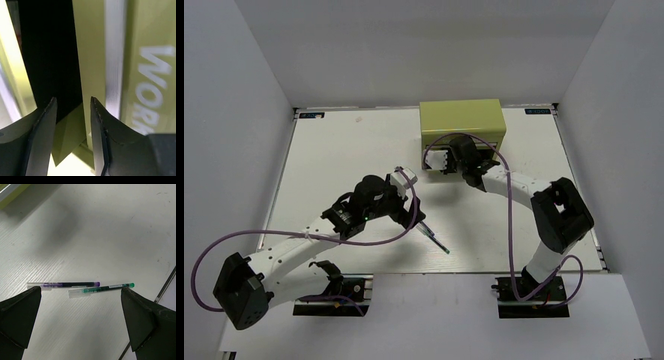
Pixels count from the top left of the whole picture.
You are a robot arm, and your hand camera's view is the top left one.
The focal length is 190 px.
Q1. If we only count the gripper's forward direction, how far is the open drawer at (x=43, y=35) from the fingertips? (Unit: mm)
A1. Estimated 84 mm.

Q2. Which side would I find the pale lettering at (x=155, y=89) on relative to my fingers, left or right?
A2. Easy: right.

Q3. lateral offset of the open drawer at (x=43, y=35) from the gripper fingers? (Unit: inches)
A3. It's 1.4 in to the left.

